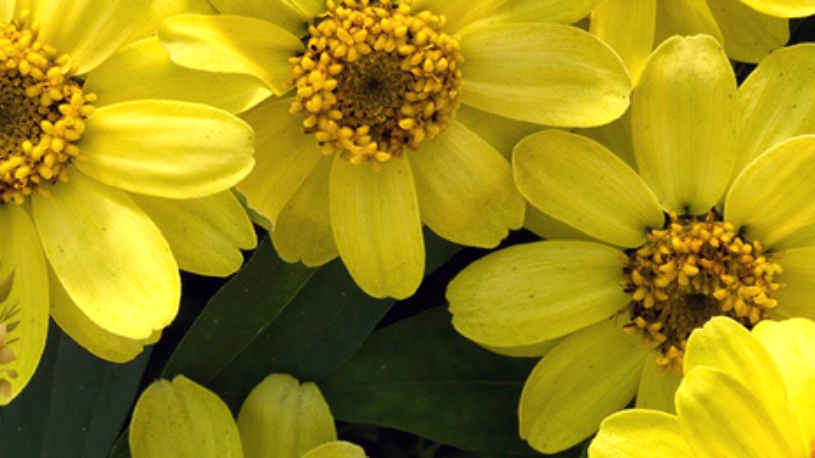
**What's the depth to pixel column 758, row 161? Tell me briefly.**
Close to 218mm.

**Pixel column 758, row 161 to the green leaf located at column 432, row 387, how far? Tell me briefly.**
It's about 40mm.

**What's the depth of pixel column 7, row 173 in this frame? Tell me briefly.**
The camera is 208mm from pixel column 7, row 173.

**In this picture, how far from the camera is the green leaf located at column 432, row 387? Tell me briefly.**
About 235mm.

